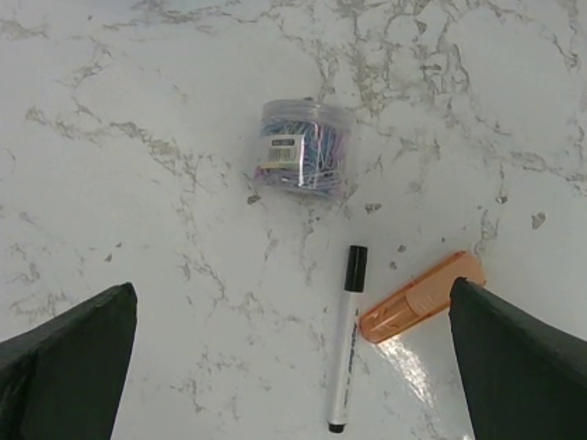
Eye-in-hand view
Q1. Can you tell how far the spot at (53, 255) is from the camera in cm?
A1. 43.9 cm

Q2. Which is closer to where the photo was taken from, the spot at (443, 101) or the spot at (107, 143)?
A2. The spot at (443, 101)

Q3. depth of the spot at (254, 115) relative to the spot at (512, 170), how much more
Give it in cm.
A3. 5.4 cm

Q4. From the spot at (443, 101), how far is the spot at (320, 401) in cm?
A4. 21.6 cm

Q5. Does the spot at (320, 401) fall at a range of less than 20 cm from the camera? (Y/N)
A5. N

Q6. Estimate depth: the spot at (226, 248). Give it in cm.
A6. 39.7 cm

